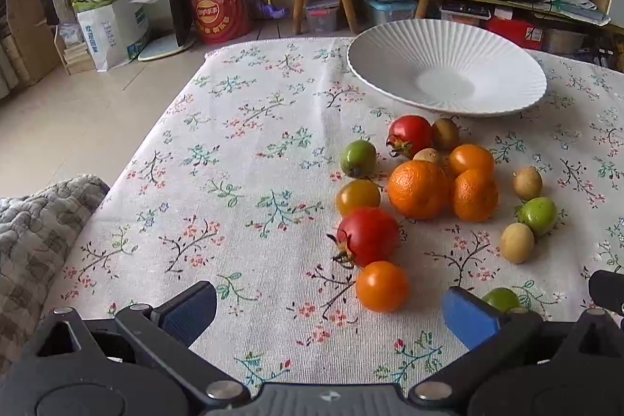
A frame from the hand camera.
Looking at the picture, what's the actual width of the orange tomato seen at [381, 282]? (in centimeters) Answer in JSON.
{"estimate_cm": 3.0}

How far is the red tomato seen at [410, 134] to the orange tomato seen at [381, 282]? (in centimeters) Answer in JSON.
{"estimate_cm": 13.6}

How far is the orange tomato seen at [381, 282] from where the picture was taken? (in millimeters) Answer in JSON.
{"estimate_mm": 192}

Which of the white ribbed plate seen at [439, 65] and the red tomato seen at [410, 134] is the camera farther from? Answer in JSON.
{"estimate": "white ribbed plate"}

